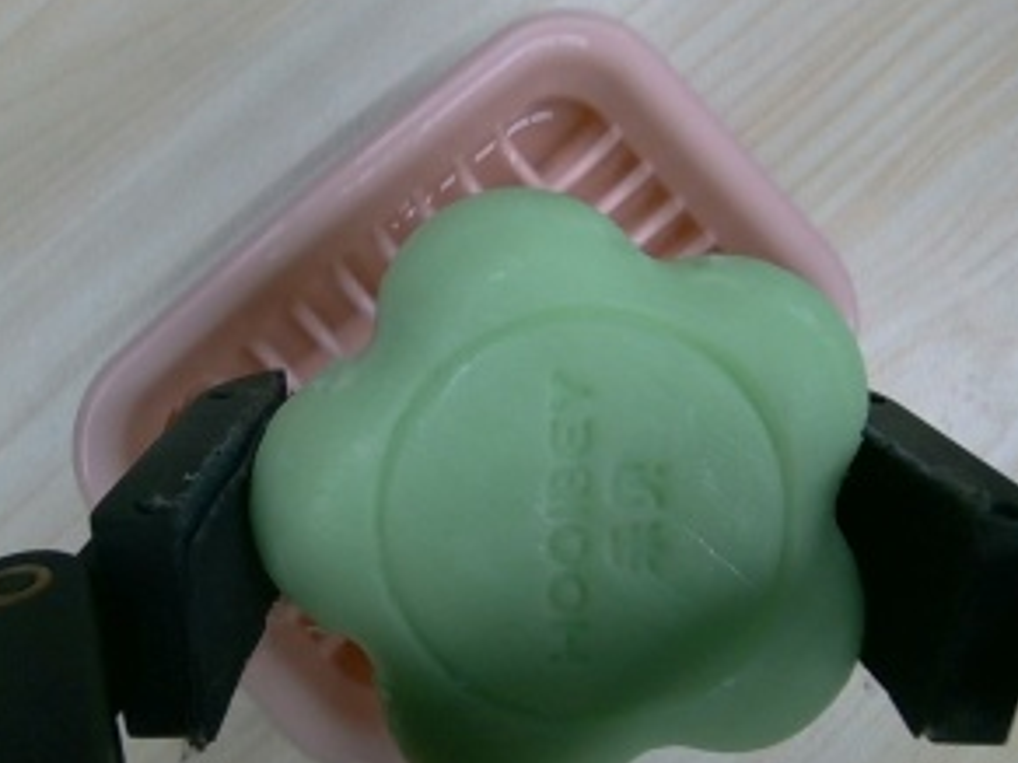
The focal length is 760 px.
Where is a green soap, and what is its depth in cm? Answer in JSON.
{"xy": [547, 477], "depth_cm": 7.0}
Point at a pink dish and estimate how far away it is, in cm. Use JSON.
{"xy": [564, 113], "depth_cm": 14.5}
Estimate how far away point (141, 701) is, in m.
0.070
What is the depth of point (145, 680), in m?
0.069
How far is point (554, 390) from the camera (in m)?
0.069
